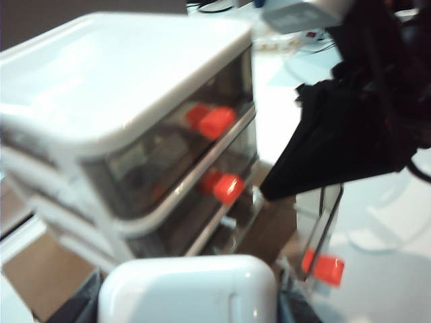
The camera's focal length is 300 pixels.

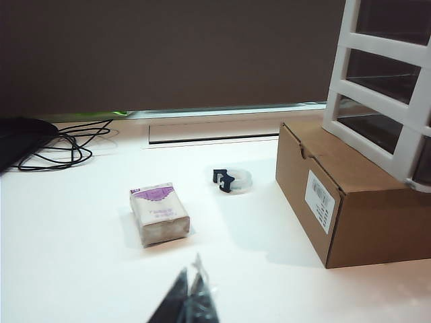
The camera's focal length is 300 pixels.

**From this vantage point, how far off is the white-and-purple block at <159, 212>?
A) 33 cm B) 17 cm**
A

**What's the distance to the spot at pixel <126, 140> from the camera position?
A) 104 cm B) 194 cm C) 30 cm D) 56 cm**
D

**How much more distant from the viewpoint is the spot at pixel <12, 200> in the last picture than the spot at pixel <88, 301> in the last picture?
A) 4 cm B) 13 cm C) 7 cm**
B

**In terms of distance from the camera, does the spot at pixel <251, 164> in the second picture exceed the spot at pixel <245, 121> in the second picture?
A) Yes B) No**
B

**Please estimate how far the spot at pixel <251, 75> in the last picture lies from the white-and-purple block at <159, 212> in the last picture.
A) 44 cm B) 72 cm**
A

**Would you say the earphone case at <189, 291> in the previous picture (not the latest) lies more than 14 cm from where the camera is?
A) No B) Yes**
A

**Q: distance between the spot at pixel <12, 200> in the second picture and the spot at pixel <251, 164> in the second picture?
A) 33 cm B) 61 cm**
A

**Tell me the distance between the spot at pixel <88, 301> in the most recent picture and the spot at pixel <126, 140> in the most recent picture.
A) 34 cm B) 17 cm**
A

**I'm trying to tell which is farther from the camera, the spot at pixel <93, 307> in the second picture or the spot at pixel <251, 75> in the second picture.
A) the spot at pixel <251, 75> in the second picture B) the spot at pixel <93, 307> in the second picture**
A

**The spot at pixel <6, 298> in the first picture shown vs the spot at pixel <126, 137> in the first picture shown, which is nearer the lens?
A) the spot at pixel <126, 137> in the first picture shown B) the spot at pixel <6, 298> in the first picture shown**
A

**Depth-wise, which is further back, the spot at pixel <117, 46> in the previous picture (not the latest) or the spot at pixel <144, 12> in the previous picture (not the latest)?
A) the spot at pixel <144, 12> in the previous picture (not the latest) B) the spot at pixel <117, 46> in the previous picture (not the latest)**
A

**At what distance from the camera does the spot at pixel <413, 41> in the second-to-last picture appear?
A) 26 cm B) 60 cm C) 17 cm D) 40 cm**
C

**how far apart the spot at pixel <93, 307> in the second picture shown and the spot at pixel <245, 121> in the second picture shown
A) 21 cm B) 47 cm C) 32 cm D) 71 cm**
B

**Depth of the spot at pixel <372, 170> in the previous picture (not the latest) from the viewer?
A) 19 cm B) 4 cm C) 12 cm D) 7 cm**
A

